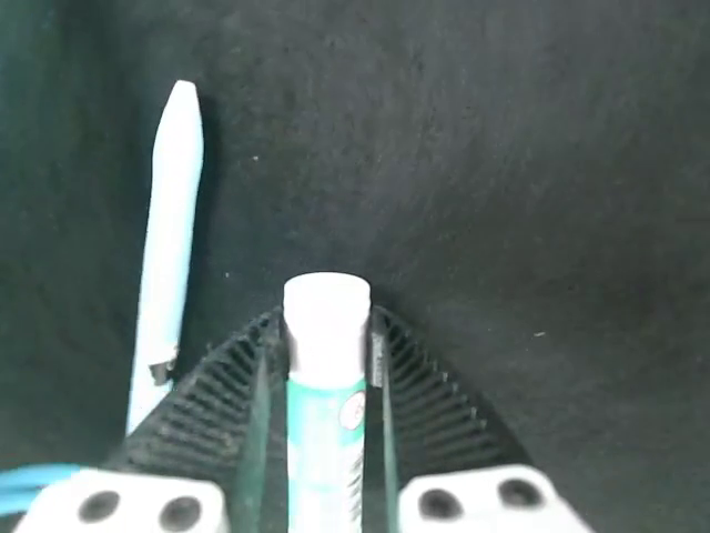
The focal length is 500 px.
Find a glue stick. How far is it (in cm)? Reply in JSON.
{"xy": [326, 304], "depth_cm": 12.3}
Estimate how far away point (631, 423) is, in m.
0.152
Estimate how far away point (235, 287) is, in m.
0.142
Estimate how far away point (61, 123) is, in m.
0.127
